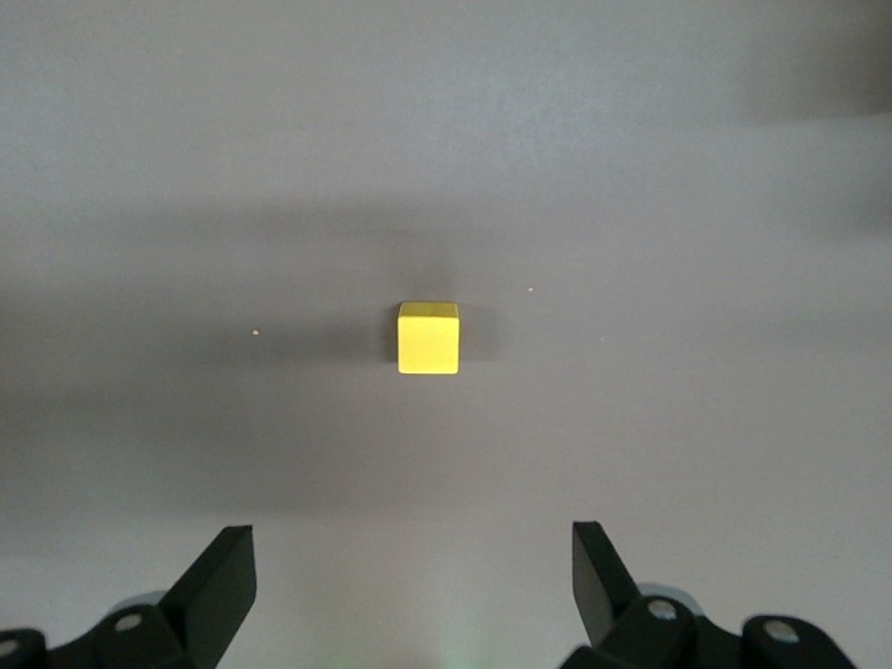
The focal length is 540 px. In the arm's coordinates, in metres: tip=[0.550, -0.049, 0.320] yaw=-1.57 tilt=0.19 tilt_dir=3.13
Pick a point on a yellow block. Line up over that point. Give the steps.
Yellow block: at (425, 324)
Spot straight below the gripper: (433, 293)
Gap right in the image ≈ -0.005 m
Gap up in the image ≈ -0.015 m
Image right, in the arm's axes = (cos(yaw), sin(yaw)) = (cos(-1.57), sin(-1.57)) = (0.001, -1.000)
Image up, in the arm's axes = (-sin(yaw), cos(yaw)) = (1.000, 0.001)
Move = gap right × image right + gap up × image up = -0.005 × (0.001, -1.000) + (-0.015) × (1.000, 0.001) = (-0.015, 0.005) m
Goal = tip + move = (0.550, -0.049) + (-0.015, 0.005) = (0.535, -0.044) m
Length of the move = √((-0.015)² + 0.005²) = 0.016 m
Lined up before moving (within 0.02 m)? 0.016 < 0.02, so yes
